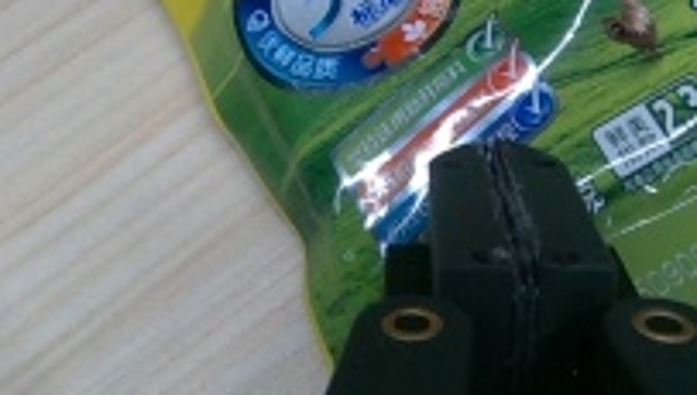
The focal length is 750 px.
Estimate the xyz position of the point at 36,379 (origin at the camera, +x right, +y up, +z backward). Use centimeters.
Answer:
(-5.5, -3.2, -13.9)

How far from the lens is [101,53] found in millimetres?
165

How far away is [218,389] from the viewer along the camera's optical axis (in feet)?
0.43

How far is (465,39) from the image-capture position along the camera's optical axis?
0.12 m

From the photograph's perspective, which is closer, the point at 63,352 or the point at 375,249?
the point at 375,249

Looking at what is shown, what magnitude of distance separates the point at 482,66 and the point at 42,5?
110 mm

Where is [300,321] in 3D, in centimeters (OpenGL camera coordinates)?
(-0.8, -2.1, -13.2)

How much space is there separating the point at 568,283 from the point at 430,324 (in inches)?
0.56

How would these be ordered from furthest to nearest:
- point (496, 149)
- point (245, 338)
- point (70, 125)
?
1. point (70, 125)
2. point (245, 338)
3. point (496, 149)

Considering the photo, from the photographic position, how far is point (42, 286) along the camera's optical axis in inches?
5.76

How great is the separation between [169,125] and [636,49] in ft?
0.30

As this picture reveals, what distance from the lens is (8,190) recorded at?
156 mm

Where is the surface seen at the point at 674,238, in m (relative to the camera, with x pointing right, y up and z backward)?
(0.047, -0.006, -0.104)

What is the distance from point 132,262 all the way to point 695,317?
105 mm

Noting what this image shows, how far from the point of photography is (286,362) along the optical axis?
0.13m

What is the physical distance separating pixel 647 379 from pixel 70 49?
14.4 centimetres

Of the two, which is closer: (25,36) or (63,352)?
(63,352)

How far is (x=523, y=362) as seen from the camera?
0.07 metres

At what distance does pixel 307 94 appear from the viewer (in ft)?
0.41

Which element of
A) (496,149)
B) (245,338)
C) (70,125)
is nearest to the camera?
(496,149)

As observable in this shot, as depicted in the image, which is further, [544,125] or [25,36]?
[25,36]

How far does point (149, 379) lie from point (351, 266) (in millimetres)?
44

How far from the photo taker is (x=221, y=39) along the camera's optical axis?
0.460 ft
